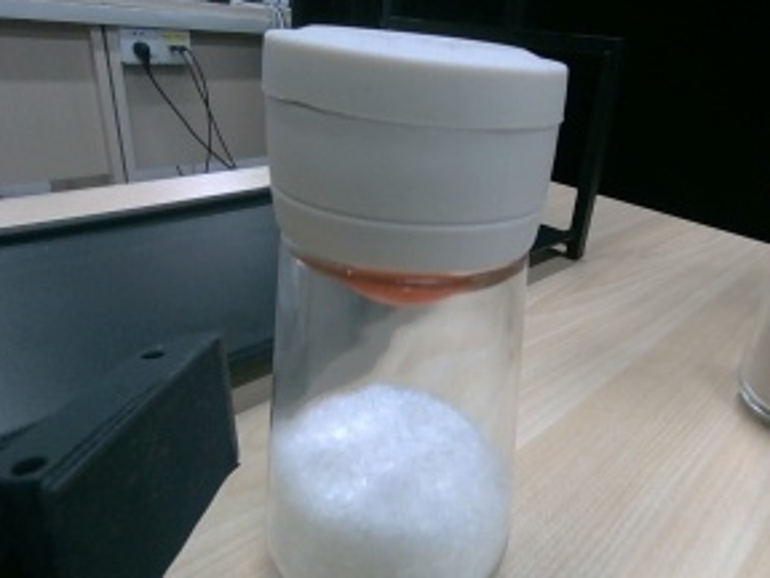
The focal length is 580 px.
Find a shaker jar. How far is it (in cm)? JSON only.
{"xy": [399, 333], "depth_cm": 9.8}
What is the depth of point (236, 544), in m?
0.149
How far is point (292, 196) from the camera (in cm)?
9.2
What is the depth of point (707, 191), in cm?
96.2
